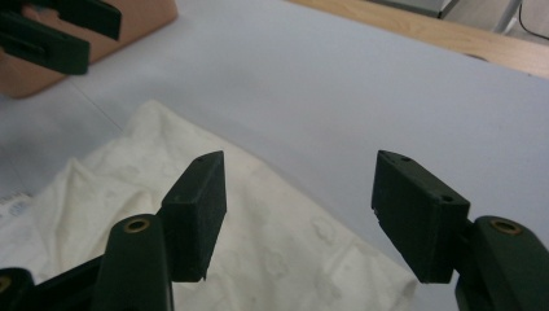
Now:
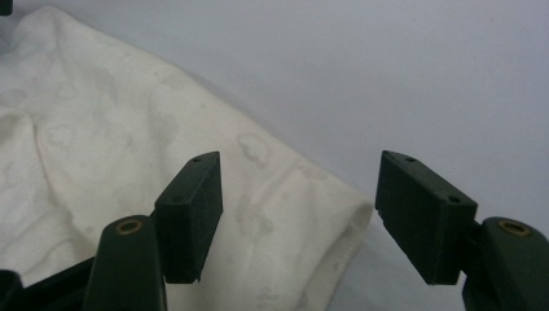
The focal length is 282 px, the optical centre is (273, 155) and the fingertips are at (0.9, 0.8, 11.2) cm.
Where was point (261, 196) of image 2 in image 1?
[331, 270]
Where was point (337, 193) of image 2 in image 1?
[388, 269]
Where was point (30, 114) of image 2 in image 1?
[149, 190]
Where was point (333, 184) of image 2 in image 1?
[383, 261]
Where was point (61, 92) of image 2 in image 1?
[165, 171]
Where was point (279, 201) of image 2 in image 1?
[343, 272]
